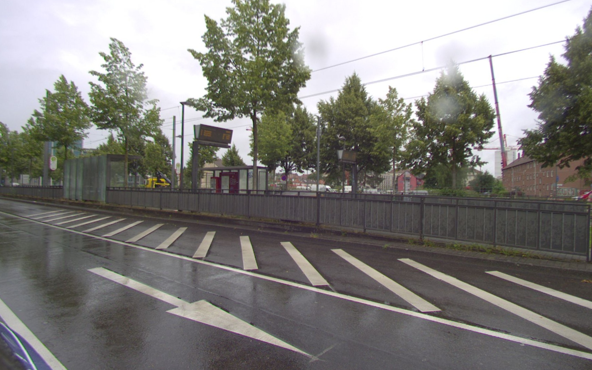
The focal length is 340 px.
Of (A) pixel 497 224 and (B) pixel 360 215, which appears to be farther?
(B) pixel 360 215

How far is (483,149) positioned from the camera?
2961 centimetres

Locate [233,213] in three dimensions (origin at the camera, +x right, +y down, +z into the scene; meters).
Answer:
(-2.15, 0.93, 11.79)

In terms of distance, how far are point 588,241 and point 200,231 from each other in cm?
980

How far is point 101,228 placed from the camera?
479 inches

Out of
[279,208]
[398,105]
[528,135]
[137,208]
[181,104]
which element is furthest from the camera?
[528,135]

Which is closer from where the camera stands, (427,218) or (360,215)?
(427,218)

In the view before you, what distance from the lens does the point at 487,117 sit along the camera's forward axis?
28.4 m

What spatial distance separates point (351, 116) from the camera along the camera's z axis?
32584mm

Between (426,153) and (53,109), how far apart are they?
2935cm

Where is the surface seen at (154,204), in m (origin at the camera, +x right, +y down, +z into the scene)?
(-6.30, 0.84, 15.24)

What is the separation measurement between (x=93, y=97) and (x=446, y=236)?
672 inches

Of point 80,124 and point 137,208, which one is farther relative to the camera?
point 80,124

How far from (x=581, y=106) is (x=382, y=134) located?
47.3 ft

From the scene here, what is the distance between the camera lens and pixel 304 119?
40698 millimetres

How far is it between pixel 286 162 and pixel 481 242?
3578 centimetres

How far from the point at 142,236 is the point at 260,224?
342cm

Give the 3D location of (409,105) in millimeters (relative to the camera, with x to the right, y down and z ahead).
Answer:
(6628, -4534, 19986)

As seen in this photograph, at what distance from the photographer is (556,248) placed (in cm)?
606

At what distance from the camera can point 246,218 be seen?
1142 centimetres

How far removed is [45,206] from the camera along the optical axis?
2337 cm

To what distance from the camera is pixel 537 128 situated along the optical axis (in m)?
25.8

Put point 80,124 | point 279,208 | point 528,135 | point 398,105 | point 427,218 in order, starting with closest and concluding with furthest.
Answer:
point 427,218 → point 279,208 → point 398,105 → point 80,124 → point 528,135
